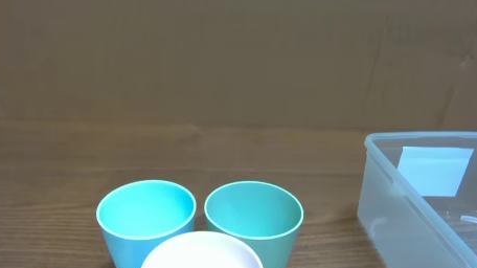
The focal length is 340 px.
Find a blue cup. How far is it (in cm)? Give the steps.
Position in the image: (146, 210)
Edges: (114, 260), (170, 182)
Size in the image = √((170 - 114)² + (260 - 182)²) = 96 px
Real size ≈ 7.7 cm
Distance = focal length · real size / size in the image = 340 · 7.7 / 96 = 27.3 cm
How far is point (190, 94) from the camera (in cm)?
58.6
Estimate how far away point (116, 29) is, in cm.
53.1
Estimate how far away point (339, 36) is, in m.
0.533
